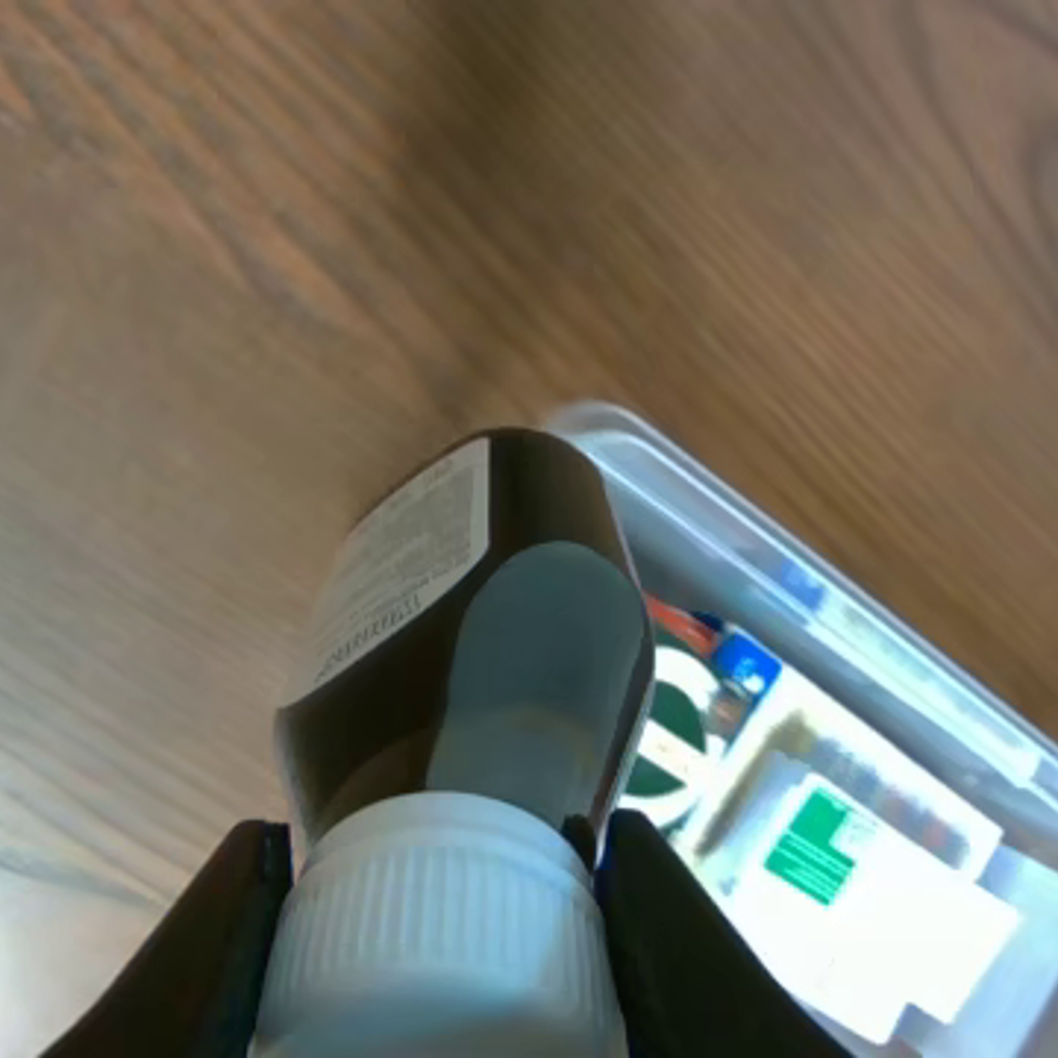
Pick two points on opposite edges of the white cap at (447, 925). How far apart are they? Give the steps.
Physical size ≈ 2.5 cm
Opposite edges: (280, 925), (601, 925)
Apparent size = 601 - 280 = 321 px
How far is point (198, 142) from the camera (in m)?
0.29
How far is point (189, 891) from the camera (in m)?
0.08
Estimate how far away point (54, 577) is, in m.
0.29
